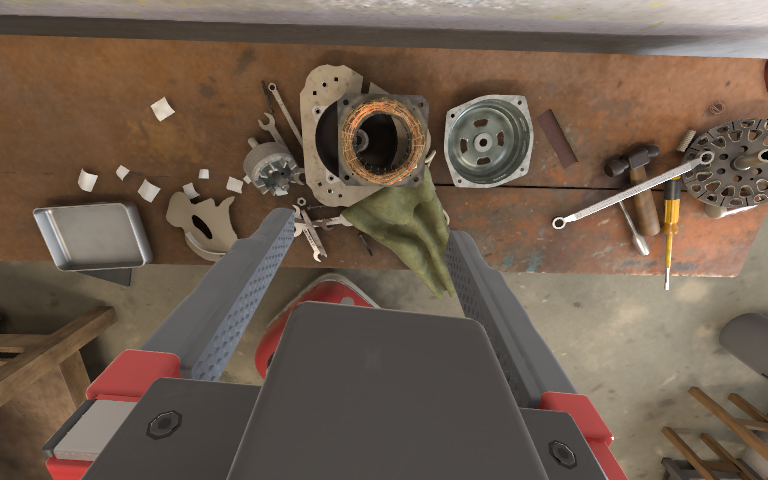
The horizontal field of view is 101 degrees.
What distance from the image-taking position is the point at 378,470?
0.096ft

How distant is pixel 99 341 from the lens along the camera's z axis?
4.418ft

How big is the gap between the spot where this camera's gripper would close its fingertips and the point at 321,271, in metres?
1.106

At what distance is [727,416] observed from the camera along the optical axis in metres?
1.288

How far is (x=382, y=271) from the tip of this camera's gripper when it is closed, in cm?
108.1

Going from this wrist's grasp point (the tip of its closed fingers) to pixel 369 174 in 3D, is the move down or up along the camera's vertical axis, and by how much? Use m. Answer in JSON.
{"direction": "up", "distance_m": 0.080}

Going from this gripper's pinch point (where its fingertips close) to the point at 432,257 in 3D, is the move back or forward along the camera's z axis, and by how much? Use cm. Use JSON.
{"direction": "forward", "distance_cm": 35.6}

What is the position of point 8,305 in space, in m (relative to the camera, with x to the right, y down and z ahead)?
(-1.524, 0.266, 1.286)

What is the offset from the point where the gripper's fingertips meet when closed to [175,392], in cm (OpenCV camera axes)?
(-3.0, 3.0, -11.3)

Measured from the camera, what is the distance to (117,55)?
445 millimetres

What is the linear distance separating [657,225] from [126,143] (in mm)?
846

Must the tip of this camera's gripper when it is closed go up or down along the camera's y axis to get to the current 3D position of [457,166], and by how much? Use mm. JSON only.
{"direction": "up", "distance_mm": 112}

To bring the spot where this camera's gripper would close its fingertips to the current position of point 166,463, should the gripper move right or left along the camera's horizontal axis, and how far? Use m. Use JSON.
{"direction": "left", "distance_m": 0.025}

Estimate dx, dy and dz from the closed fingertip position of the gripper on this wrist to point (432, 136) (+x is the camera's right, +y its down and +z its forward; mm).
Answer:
(80, -155, 315)

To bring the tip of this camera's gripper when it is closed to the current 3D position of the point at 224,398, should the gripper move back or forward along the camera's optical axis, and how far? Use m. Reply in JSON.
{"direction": "back", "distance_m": 0.113}

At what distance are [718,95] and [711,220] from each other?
199 mm

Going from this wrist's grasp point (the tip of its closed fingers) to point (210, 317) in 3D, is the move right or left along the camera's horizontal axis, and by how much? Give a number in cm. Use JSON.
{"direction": "left", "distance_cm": 4.1}

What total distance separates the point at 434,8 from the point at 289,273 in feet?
3.402

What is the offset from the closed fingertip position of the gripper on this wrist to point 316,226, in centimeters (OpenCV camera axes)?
(-10.5, -1.9, 35.6)

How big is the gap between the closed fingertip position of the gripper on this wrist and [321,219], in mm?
368
